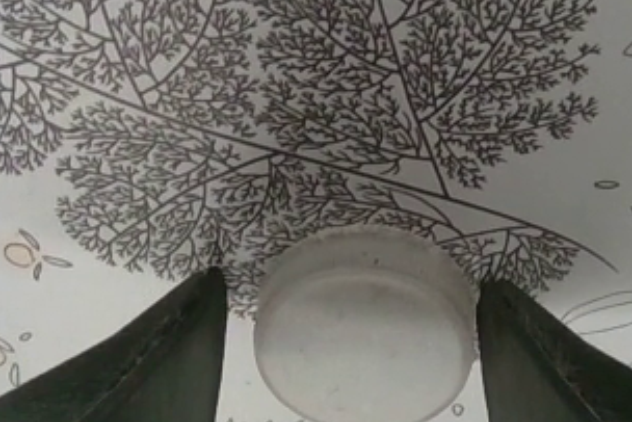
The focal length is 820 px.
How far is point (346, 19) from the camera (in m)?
0.123
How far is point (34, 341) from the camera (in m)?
0.164
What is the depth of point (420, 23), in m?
0.123
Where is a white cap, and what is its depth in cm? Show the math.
Position in the image: (366, 327)
Edges: (254, 330), (475, 330)
Apparent size = 475 - 254 = 221 px
True size ≈ 3.9 cm
Distance = focal length · true size / apparent size = 820 · 3.9 / 221 = 14.5 cm
